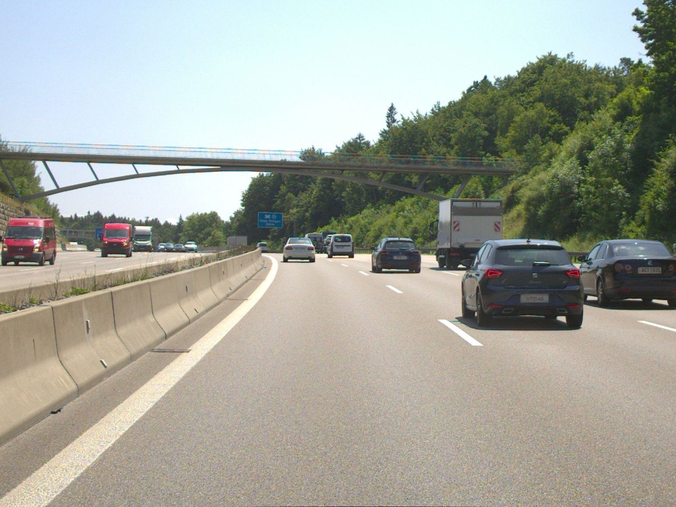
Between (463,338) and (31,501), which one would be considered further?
(463,338)

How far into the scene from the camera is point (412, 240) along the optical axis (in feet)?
189

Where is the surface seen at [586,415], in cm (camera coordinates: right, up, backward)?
(210, -136, -1221)

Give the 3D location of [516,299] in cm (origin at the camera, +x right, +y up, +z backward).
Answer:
(268, -69, -2166)

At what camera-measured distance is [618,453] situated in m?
10.1

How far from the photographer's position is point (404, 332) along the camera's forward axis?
22.1 meters

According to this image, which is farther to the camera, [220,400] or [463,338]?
[463,338]

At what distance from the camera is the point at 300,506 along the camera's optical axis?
8082 millimetres

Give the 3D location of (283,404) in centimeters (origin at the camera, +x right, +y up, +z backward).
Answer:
(-48, -133, -1284)

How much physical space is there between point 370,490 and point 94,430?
3.26 m

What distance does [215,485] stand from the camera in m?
8.93

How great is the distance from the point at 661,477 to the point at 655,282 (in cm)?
2004

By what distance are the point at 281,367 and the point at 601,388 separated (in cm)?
379

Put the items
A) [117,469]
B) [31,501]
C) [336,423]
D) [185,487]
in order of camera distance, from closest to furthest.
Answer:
[31,501] < [185,487] < [117,469] < [336,423]

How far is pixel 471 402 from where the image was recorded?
13.1m

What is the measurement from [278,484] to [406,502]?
0.96 metres

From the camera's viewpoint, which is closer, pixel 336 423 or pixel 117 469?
pixel 117 469

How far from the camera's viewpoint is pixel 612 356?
18.1m

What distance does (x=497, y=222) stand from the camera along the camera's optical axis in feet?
210

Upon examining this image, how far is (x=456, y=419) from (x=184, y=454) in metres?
2.79

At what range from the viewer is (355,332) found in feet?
72.9

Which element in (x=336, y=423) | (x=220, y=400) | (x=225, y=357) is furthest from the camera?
(x=225, y=357)

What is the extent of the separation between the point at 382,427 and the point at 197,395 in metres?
2.72
